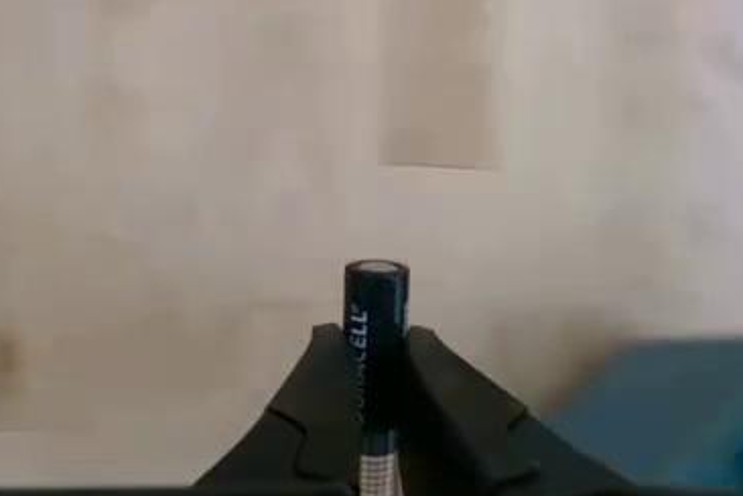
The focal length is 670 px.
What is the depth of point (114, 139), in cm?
19.3
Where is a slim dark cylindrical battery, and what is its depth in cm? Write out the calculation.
Location: (374, 275)
Opposite edges: (369, 454), (377, 261)
Size in pixels = sqrt((377 - 369)**2 + (454 - 261)**2) = 193 px
Actual size ~ 2.9 cm
Distance from the camera = focal length * actual size / size in pixels = 670 * 2.9 / 193 = 10.1 cm
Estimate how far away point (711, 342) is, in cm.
22.1
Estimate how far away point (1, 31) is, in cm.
18.3
